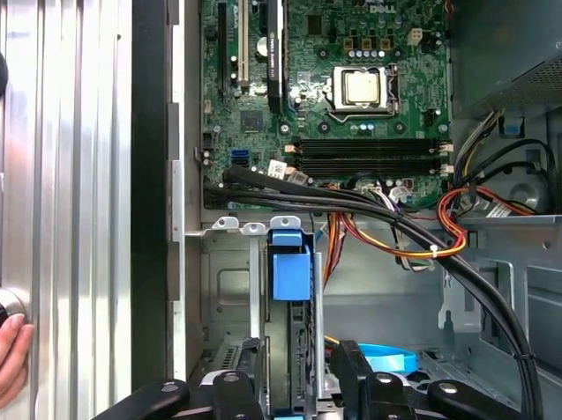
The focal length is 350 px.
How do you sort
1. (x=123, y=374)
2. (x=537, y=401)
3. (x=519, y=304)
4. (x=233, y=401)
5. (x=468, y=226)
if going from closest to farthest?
(x=233, y=401) → (x=537, y=401) → (x=519, y=304) → (x=468, y=226) → (x=123, y=374)

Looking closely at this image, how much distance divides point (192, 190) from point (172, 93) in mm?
125

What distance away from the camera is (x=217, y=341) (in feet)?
1.129

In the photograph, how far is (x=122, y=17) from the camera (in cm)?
36.7

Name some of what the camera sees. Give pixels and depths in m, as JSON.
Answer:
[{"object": "disk", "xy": [289, 268], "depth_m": 0.197}, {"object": "drive cage", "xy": [230, 289], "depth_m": 0.348}]

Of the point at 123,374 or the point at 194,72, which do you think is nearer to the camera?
the point at 194,72

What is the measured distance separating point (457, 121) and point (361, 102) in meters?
0.105

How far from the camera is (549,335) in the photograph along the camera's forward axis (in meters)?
0.271

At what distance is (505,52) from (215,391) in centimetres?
31.6

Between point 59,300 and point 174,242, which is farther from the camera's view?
point 59,300

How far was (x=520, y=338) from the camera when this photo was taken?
0.221 m

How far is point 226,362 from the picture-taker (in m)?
0.293

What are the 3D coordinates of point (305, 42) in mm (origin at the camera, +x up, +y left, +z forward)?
(167, -25, 349)

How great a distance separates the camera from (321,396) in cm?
20.5

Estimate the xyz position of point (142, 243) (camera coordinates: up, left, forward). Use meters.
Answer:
(-0.017, 0.072, 0.180)

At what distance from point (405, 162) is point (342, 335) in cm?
18.2

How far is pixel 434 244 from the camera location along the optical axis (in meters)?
0.262

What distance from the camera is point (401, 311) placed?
35.2 centimetres
